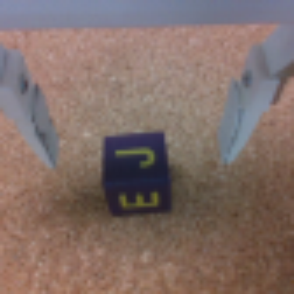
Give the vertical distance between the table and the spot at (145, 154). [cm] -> about 3.3 cm
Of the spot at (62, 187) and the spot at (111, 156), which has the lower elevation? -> the spot at (62, 187)
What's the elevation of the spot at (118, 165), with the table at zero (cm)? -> about 3.4 cm
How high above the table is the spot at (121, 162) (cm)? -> about 3.4 cm
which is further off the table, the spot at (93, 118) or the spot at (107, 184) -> the spot at (107, 184)
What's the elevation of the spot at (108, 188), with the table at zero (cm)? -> about 3.0 cm
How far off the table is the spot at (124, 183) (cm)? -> about 3.2 cm
